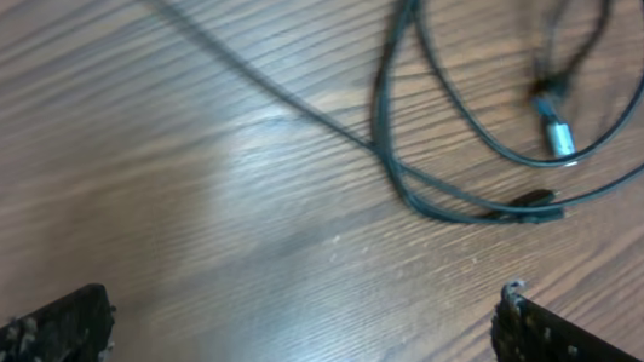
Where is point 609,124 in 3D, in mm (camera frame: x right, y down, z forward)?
(210, -42, 291)

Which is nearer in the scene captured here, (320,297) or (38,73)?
(38,73)

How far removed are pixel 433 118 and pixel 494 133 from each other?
0.05 meters

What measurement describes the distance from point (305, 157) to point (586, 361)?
6.83 inches

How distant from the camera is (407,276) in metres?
0.25

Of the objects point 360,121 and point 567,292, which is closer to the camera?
point 360,121

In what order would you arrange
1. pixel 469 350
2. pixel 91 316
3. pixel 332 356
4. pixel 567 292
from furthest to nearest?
pixel 567 292 → pixel 469 350 → pixel 332 356 → pixel 91 316

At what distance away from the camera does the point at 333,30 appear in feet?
0.74

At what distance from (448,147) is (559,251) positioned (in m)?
0.12

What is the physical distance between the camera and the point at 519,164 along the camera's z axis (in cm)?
27.0

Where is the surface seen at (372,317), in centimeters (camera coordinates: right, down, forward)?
(3.1, 8.5, 24.6)

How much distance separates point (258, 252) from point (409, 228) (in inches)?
3.75

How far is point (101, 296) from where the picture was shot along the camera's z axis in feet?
0.29

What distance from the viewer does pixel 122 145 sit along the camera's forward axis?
0.20m

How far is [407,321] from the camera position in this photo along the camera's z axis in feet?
0.83

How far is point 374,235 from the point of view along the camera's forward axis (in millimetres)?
243

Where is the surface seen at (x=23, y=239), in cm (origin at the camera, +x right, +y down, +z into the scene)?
(-14.8, 2.9, 18.8)

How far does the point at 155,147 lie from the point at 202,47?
0.06 meters

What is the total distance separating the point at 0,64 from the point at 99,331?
16.5cm

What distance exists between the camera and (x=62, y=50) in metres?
0.19

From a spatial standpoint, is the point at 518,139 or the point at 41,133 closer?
the point at 41,133

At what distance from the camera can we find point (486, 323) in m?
0.27

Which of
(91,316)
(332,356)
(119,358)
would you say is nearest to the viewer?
(91,316)
